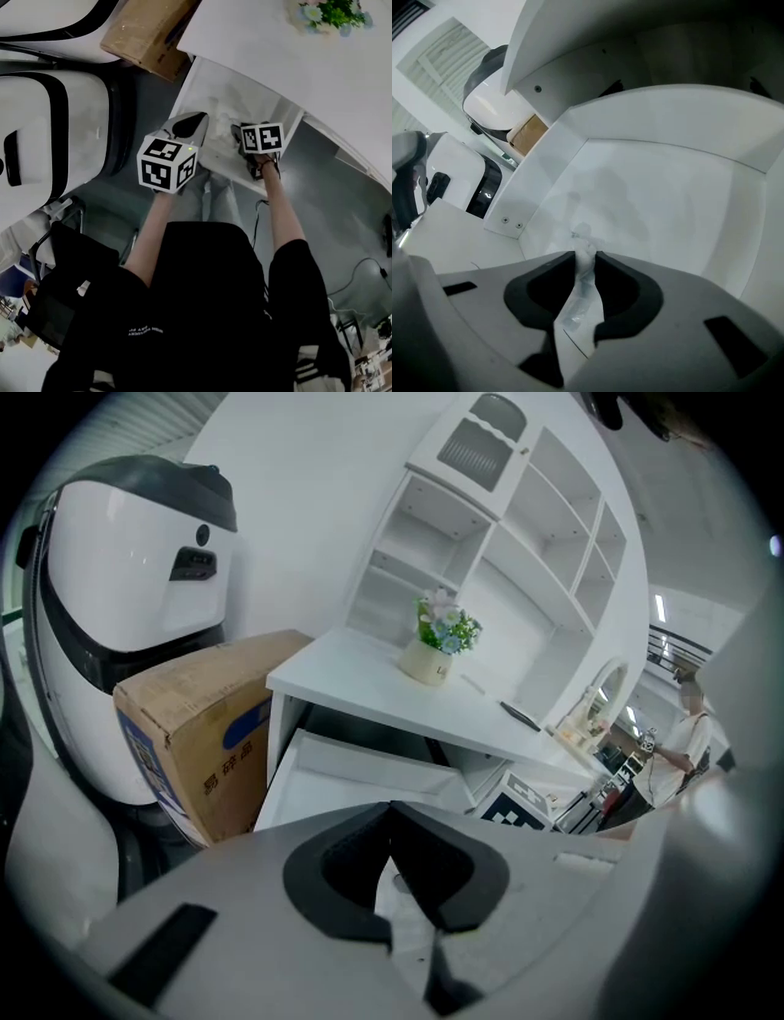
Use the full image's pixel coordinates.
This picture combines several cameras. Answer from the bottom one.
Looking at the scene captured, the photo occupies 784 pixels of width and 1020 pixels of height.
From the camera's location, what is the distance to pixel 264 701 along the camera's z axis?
0.354 meters

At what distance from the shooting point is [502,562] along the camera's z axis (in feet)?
1.835

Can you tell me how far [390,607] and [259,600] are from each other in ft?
1.743

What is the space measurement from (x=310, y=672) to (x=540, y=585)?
888 mm

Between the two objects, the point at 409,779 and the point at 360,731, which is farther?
the point at 360,731

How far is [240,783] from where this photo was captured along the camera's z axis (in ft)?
1.112

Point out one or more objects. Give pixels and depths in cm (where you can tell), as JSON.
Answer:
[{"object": "flowerpot", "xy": [429, 662], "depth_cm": 37.8}, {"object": "box", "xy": [196, 736]}]

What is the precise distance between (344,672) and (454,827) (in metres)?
0.236

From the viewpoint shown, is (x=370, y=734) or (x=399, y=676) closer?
(x=399, y=676)

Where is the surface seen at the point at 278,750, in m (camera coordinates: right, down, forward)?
(-0.168, 0.066, 0.250)

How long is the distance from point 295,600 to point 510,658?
103.8 cm

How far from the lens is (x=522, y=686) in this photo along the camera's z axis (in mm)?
922

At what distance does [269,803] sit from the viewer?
6.93 inches

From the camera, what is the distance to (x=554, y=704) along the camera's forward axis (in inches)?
28.52

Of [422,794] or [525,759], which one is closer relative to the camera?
[525,759]

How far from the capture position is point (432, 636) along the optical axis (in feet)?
1.155

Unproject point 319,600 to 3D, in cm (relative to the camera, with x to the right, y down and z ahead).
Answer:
(-27.6, -41.0, 63.3)

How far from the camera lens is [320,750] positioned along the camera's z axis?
11.67 inches
